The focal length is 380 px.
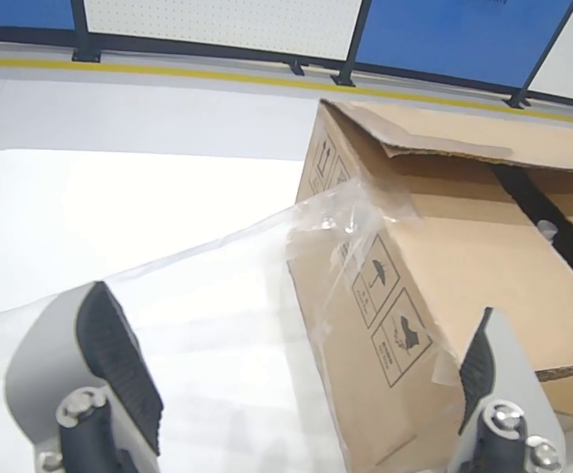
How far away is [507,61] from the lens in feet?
8.517

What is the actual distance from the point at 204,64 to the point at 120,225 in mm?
2157

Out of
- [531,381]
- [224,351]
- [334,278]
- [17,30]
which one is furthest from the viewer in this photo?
[17,30]

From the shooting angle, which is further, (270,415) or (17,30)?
(17,30)

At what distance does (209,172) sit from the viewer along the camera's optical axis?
48.3 cm

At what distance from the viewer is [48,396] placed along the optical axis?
75mm

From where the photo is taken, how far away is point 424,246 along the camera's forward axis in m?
0.196

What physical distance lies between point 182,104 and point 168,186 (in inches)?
64.62

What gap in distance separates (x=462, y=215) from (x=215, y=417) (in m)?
0.221

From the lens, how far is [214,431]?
0.257 meters

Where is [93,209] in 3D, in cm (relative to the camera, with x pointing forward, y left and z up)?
(40.1, 20.1, 2.8)

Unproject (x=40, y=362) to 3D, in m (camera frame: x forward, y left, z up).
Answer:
(0.077, 0.053, -0.026)

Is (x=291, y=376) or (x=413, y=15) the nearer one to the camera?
(x=291, y=376)

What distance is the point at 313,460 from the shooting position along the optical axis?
25.2 cm

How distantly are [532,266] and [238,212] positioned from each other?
1.009ft

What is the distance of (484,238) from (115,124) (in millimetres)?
1794

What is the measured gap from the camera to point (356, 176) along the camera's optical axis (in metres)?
0.233

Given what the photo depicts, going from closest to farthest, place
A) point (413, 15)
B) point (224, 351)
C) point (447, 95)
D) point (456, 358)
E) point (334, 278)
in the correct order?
point (456, 358)
point (334, 278)
point (224, 351)
point (413, 15)
point (447, 95)

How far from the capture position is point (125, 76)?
2034mm

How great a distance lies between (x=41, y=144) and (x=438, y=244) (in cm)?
171.3

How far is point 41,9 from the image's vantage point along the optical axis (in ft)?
6.350

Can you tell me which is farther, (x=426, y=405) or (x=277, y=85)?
(x=277, y=85)

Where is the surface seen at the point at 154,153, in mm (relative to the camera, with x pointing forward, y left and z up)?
(1615, 542, 340)
